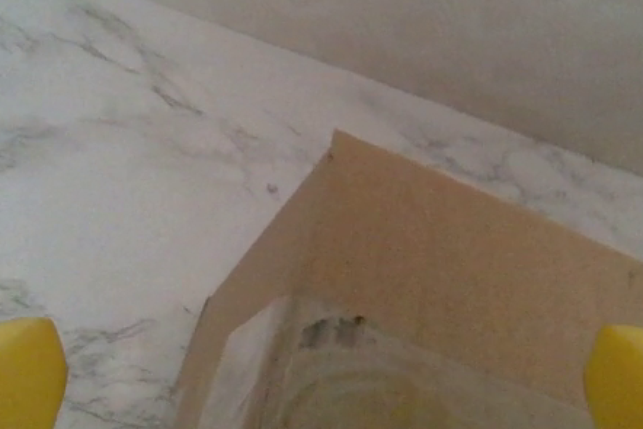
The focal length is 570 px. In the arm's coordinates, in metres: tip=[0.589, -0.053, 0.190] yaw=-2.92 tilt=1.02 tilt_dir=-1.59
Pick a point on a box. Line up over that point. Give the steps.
Box: at (381, 373)
Going straight down, the gripper lands at: (310, 358)
Offset right in the image ≈ 0.014 m
Offset up in the image ≈ -0.001 m
Image right, in the arm's axes = (cos(yaw), sin(yaw)) = (cos(-2.92), sin(-2.92)) = (-0.976, -0.220)
Image up, in the arm's axes = (-sin(yaw), cos(yaw)) = (0.220, -0.976)
Move = offset right · image right + offset up · image up = 0.014 · (-0.976, -0.220) + (-0.001) · (0.220, -0.976) = (-0.014, -0.002) m
Goal = tip + move = (0.589, -0.053) + (-0.014, -0.002) = (0.575, -0.055) m
Length of the move = √((-0.014)² + (-0.002)²) = 0.014 m
Lined up before the move (within 0.02 m)? 0.014 < 0.02, so yes
